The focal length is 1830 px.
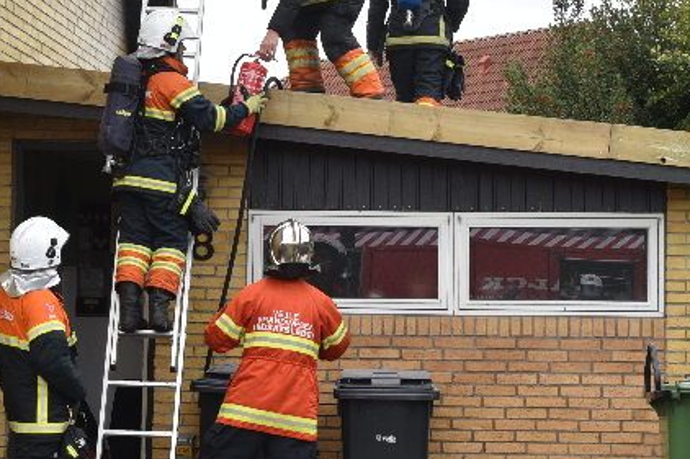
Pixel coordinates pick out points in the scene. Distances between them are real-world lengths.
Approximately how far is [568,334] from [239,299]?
242cm

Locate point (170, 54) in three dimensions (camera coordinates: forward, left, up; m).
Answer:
(11.26, 1.08, 1.08)

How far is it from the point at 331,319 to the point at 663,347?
240 centimetres

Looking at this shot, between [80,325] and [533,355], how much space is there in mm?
4157

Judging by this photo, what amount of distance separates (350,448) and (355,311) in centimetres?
131

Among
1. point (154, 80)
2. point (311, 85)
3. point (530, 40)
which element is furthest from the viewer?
point (530, 40)

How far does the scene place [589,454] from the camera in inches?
466

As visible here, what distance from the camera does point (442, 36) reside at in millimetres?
13382

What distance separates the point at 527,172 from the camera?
1196 cm

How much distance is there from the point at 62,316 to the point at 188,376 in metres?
2.02

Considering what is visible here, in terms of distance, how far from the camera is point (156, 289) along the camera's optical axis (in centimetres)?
1114

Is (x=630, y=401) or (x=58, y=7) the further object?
(x=58, y=7)

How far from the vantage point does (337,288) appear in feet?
39.9

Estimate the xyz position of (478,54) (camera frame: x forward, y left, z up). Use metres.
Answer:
(36.88, -2.69, 3.54)

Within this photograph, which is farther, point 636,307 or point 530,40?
point 530,40

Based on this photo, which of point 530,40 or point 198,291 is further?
point 530,40

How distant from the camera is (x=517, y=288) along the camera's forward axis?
12058 millimetres

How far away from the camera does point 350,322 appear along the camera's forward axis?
12.1 m

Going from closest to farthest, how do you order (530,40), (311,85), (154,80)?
1. (154,80)
2. (311,85)
3. (530,40)

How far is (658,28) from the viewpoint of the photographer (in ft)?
88.2

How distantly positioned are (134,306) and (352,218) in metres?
1.76

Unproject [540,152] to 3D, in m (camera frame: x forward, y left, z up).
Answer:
(11.63, -1.24, 0.49)

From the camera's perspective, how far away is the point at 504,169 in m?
12.0
